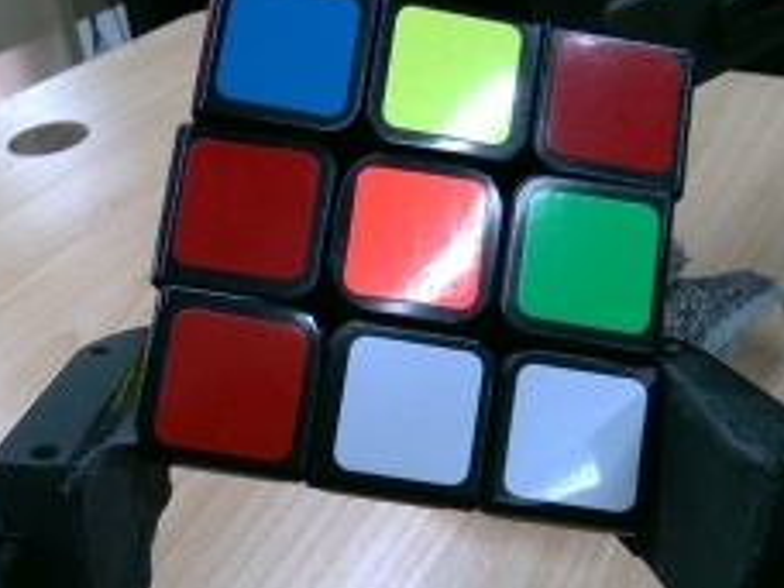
Relative to the camera, the grey fuzzy cloth located at x=716, y=304 sits at a depth of 25.6 centimeters.
From where the picture was taken, the colour cube located at x=424, y=177 is about 8.5 centimeters away.
The true width of the colour cube located at x=424, y=177 is 5.8 centimeters.
